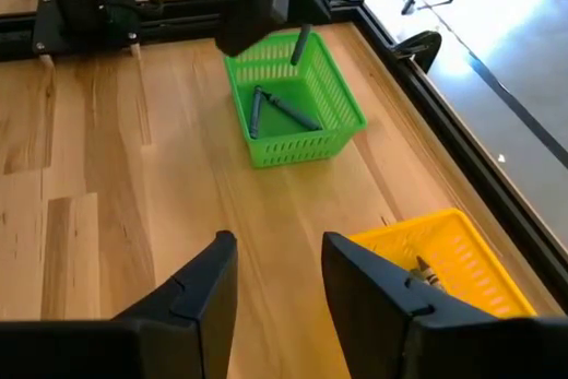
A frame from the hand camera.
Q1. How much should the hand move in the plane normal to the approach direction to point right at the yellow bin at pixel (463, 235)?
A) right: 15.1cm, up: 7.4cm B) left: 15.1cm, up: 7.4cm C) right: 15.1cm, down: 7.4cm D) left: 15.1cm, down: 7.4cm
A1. C

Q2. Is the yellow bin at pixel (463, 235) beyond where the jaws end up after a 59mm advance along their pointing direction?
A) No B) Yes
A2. B

